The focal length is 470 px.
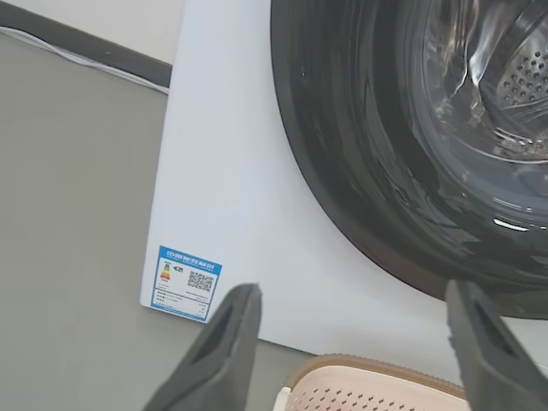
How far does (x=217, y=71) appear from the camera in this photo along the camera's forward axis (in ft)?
1.334

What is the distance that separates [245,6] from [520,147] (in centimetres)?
27.0

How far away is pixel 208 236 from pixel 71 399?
9.26 inches

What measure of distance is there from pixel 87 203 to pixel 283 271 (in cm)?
38.6

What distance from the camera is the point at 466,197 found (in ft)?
1.360

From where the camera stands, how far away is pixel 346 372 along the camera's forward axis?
496 mm

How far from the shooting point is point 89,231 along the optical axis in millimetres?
744

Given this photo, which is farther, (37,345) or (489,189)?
(37,345)

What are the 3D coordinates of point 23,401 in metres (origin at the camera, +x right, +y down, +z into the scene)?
(-0.266, 0.211, 0.539)

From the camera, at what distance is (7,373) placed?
563 mm

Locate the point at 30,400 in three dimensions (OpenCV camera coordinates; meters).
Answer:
(-0.261, 0.210, 0.542)

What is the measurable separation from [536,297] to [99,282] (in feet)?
1.816

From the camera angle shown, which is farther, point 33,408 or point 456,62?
point 33,408

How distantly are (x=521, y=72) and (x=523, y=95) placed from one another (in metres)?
0.021

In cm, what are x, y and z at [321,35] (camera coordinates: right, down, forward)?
(3.4, -12.2, 34.2)

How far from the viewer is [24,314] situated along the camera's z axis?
0.625 meters

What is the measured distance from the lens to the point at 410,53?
1.185 feet

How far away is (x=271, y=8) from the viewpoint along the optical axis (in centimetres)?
34.9

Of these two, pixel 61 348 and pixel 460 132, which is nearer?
pixel 460 132

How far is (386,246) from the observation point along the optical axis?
442mm

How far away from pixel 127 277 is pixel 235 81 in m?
0.393
